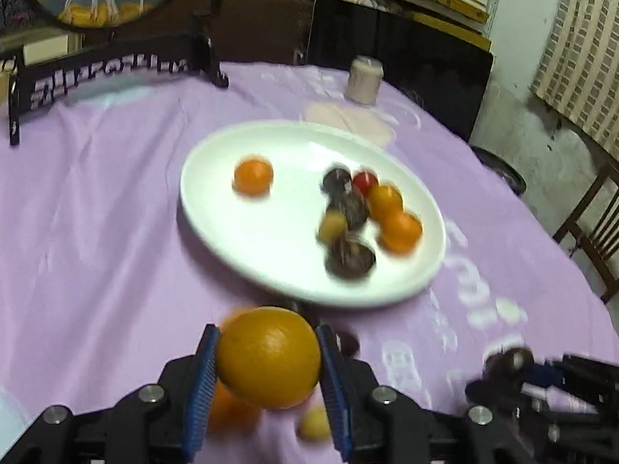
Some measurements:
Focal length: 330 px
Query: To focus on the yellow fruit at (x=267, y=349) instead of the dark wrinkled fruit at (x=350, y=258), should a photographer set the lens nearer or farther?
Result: Nearer
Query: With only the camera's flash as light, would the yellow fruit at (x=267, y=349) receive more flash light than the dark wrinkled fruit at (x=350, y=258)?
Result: Yes
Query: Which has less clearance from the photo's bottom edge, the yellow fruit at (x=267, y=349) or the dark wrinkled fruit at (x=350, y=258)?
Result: The yellow fruit
